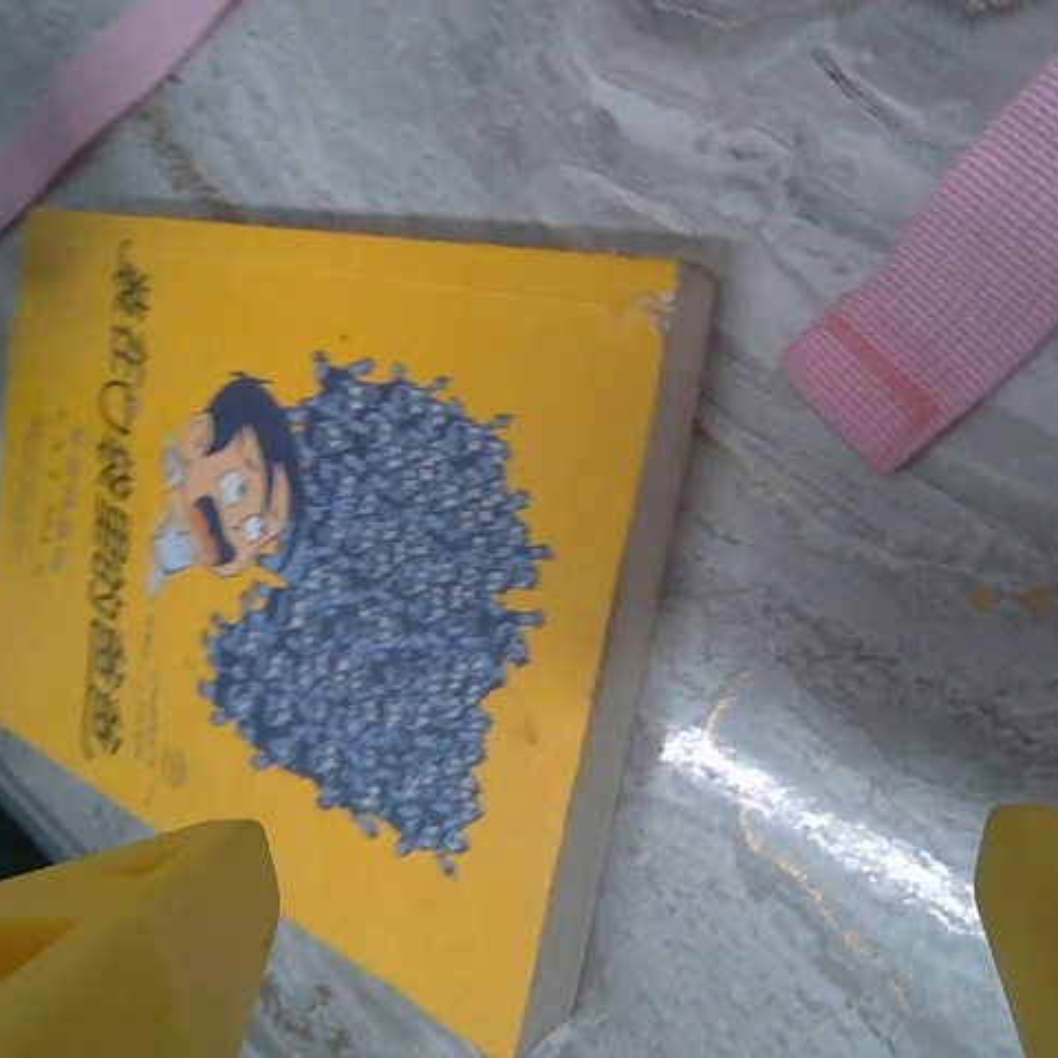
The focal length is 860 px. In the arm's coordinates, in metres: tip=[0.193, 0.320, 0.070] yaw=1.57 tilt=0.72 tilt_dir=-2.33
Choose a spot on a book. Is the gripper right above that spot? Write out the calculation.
Book: at (327, 574)
Where the gripper would land: (807, 753)
Error right in the picture ≈ -0.095 m
Error up in the picture ≈ 0.030 m
Picture right, in the arm's axes = (cos(yaw), sin(yaw)) = (cos(1.57), sin(1.57)) = (0.001, 1.000)
Picture up, in the arm's axes = (-sin(yaw), cos(yaw)) = (-1.000, 0.001)
Move = error right × picture right + error up × picture up = -0.095 × (0.001, 1.000) + 0.030 × (-1.000, 0.001) = (-0.030, -0.095) m
Target = tip + move = (0.193, 0.320) + (-0.030, -0.095) = (0.163, 0.225) m
Distance to move = √((-0.030)² + (-0.095)²) = 0.100 m
Lined up (within 0.02 m)? 0.100 ≥ 0.02, so no
